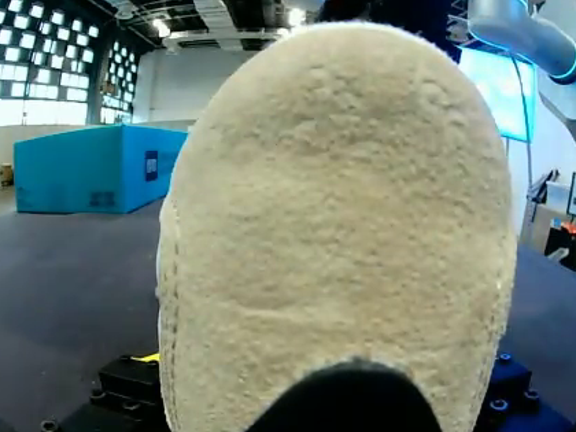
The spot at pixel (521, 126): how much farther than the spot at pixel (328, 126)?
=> 146.4 centimetres
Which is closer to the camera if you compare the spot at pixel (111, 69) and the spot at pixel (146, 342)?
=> The spot at pixel (146, 342)
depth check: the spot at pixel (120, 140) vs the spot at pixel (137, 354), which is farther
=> The spot at pixel (120, 140)
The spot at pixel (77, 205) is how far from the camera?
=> 39.3 centimetres
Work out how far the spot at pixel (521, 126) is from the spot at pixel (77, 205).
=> 238.1 centimetres
